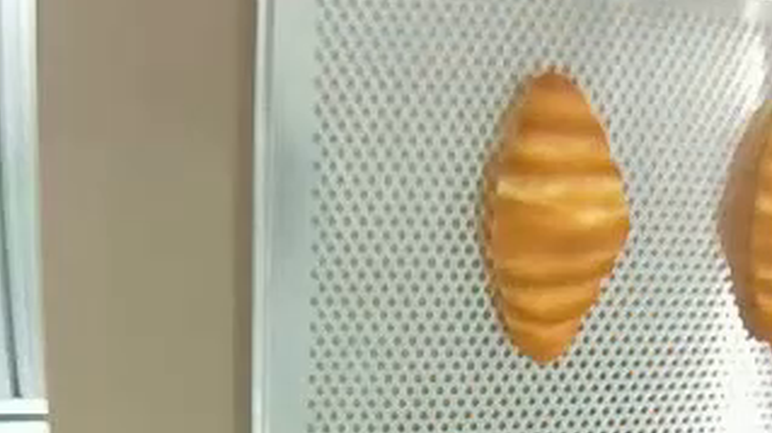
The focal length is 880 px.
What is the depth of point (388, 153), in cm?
43.7
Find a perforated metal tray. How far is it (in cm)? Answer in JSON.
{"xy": [400, 42], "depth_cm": 42.5}
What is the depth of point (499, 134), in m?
0.44
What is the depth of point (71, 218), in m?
0.44
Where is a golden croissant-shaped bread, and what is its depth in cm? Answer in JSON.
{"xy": [555, 206], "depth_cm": 40.2}
